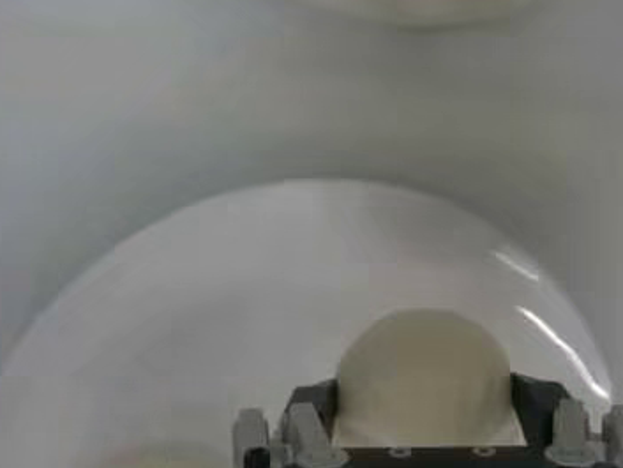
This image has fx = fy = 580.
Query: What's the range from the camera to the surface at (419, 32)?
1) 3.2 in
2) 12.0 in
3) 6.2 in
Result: 2
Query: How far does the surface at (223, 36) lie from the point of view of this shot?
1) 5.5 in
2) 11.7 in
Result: 2
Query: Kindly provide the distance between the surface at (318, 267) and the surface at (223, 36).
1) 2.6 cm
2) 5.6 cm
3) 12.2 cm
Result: 3
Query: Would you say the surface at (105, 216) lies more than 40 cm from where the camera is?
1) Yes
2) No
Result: 2
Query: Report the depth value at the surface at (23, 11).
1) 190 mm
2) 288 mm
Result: 2
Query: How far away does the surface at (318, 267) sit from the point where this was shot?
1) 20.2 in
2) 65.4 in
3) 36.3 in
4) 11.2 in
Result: 4
